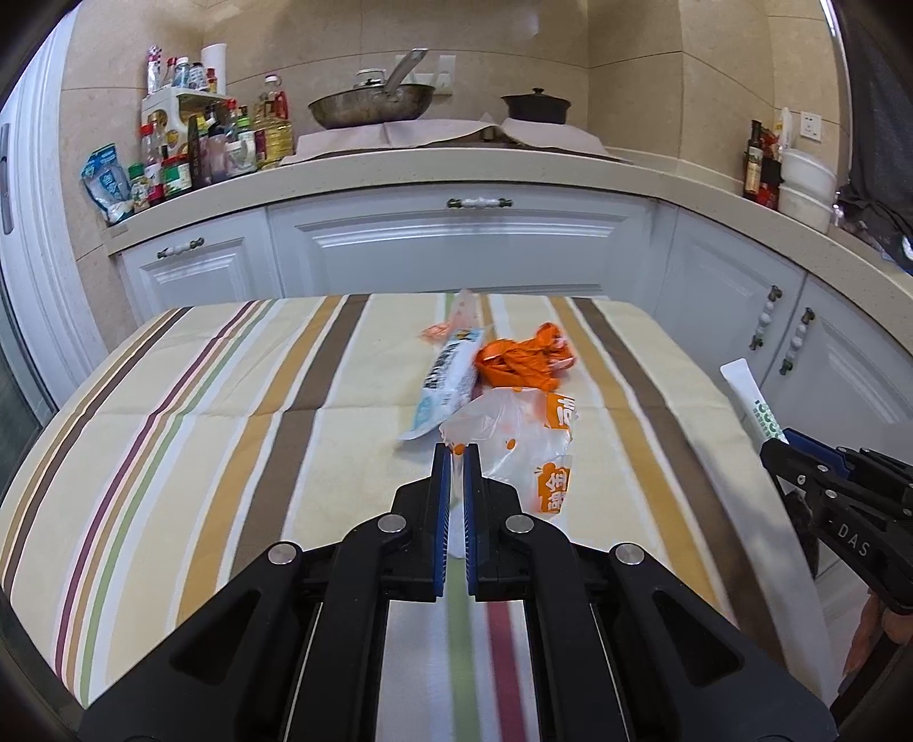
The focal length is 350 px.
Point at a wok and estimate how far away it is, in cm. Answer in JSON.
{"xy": [375, 101], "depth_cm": 57.7}
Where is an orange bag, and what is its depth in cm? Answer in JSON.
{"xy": [530, 362], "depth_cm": 26.5}
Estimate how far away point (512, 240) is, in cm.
64.5
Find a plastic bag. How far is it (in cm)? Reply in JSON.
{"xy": [521, 431], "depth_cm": 13.2}
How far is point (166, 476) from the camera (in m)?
0.194
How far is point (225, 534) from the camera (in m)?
0.167
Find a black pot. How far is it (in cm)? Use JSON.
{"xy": [534, 107], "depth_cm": 69.5}
